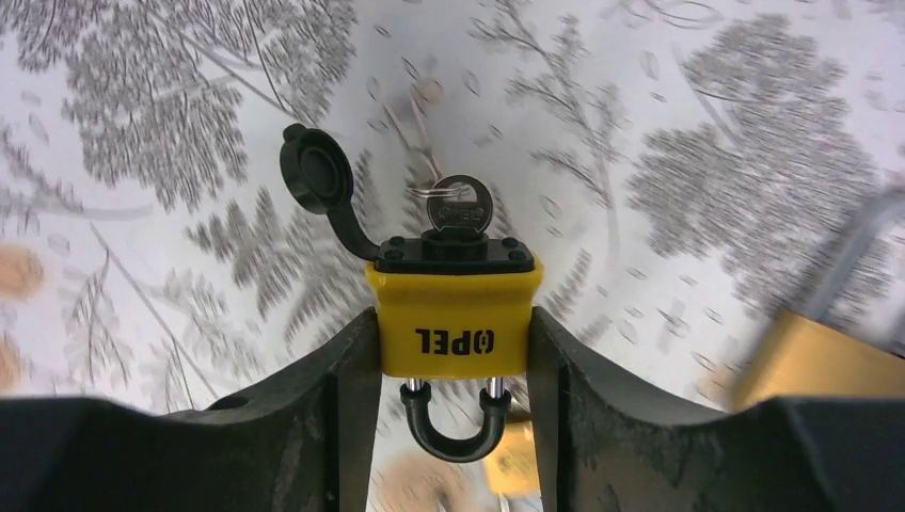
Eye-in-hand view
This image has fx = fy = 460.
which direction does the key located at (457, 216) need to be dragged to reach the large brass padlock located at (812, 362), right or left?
Right
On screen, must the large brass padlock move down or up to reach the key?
Up
